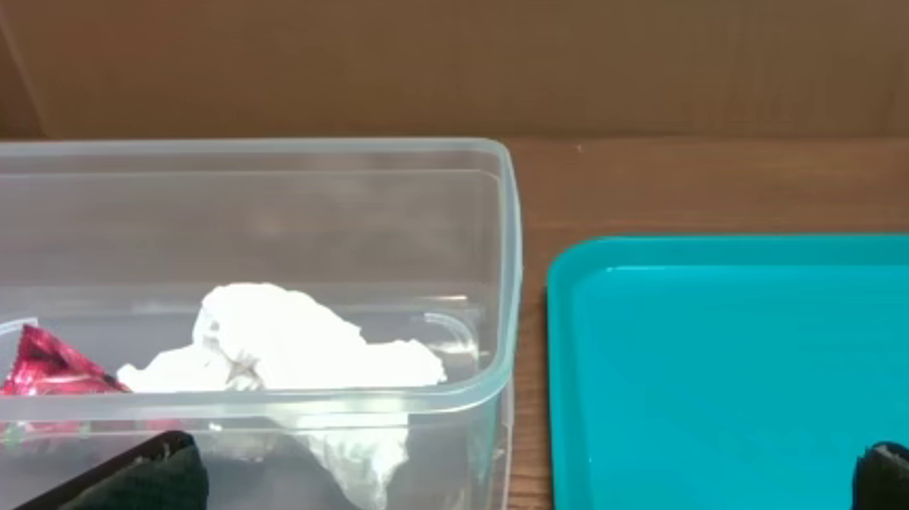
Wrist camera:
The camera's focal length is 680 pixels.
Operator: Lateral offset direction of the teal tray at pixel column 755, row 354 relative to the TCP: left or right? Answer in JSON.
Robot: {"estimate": "right"}
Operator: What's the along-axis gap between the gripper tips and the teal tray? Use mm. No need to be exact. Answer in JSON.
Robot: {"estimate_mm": 223}
